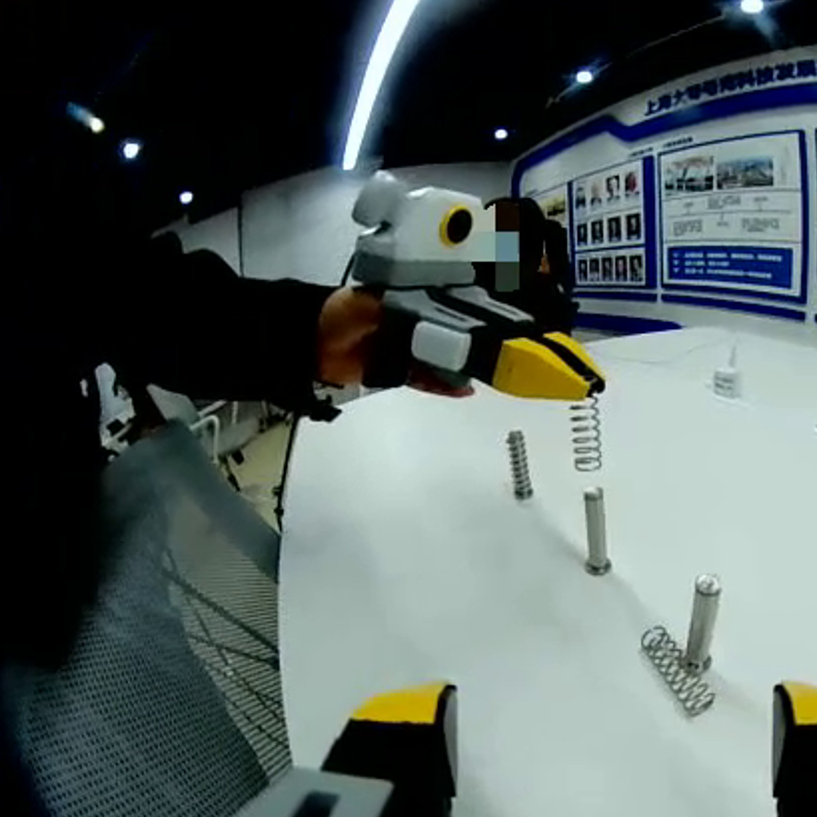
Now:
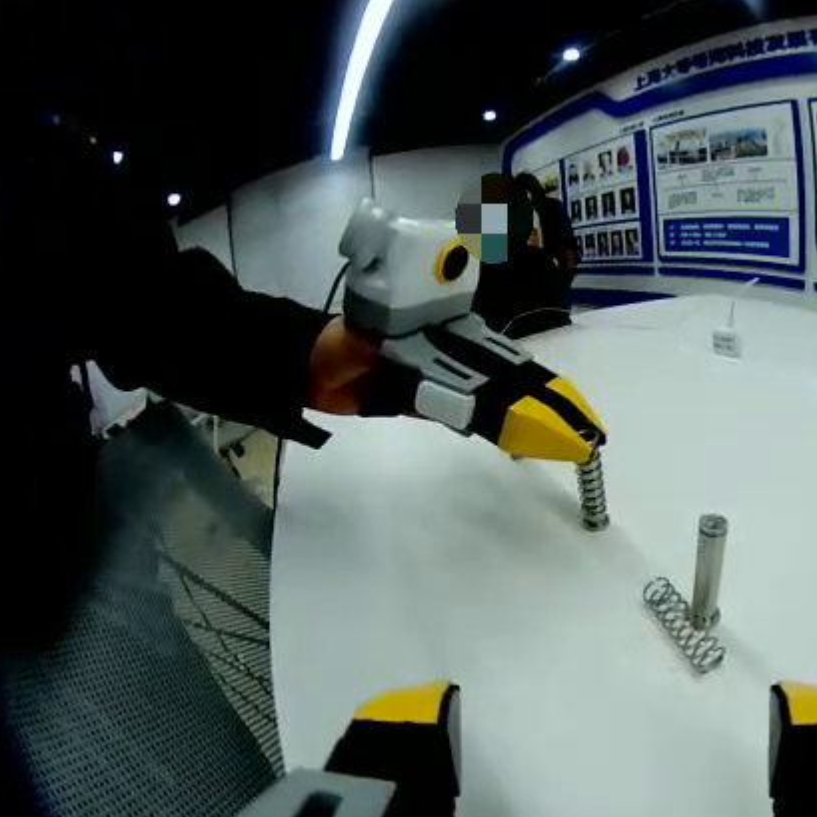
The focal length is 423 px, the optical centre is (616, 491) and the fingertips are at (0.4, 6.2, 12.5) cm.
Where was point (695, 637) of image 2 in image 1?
[688, 683]
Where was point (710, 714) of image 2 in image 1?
[700, 753]
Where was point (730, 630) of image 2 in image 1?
[720, 675]
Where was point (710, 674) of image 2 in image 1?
[701, 716]
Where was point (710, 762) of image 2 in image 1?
[699, 797]
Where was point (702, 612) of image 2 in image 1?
[695, 659]
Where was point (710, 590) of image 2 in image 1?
[703, 641]
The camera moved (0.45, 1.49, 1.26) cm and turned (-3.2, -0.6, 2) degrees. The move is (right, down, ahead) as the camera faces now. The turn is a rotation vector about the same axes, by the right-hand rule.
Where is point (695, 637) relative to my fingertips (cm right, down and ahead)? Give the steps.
In image 1: (688, 683)
Lens distortion: too large to triangulate
Depth by eye ≈ 17.9 cm
Right of the camera ≈ 3.5 cm
Down from the camera ≈ 6.5 cm
Offset = (right, down, depth) - fingertips = (3.5, 6.5, 17.9) - (0.4, 6.2, 12.5) = (3.1, 0.3, 5.4) cm
Is that point where the fingertips would close? no
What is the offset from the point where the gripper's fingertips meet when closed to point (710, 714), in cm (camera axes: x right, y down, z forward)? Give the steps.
In image 1: (700, 753)
Lens distortion: too large to triangulate
Depth by eye ≈ 14.9 cm
Right of the camera ≈ 3.7 cm
Down from the camera ≈ 8.9 cm
Offset = (right, down, depth) - fingertips = (3.7, 8.9, 14.9) - (0.4, 6.2, 12.5) = (3.3, 2.7, 2.4) cm
Is that point where the fingertips would close? no
